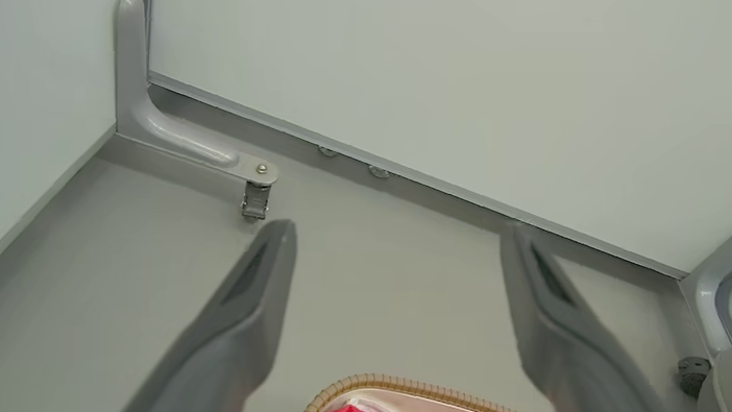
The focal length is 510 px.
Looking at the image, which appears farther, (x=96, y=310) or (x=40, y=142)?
(x=96, y=310)

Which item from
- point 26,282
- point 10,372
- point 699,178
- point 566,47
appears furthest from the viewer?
point 699,178

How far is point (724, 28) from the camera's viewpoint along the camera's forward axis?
23.20 inches

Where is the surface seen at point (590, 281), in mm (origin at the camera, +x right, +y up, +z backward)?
(394, -130, -870)

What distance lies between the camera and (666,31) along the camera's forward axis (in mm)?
602

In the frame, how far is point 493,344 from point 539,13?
43.9 cm

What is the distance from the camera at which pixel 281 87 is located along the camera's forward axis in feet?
2.388

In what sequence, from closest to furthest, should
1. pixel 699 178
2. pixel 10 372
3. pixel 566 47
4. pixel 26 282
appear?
1. pixel 10 372
2. pixel 26 282
3. pixel 566 47
4. pixel 699 178

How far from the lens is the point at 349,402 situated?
0.435m

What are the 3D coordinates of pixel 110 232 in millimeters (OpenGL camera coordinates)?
(-314, -32, -634)

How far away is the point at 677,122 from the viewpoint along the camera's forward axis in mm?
676

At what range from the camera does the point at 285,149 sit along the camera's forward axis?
0.850m

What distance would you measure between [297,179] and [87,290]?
0.341 meters

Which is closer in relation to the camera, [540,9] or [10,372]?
[10,372]

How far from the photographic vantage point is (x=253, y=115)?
76.7 cm

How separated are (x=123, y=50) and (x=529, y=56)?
0.487 meters

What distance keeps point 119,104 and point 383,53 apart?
335 millimetres

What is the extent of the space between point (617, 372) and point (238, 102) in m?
0.744

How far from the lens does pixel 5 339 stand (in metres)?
0.510

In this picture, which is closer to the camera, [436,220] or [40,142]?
[40,142]

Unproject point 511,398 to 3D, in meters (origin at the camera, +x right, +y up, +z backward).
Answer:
(0.189, -0.249, -0.648)

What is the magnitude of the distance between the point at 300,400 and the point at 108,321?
225 millimetres

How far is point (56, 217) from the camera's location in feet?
2.049
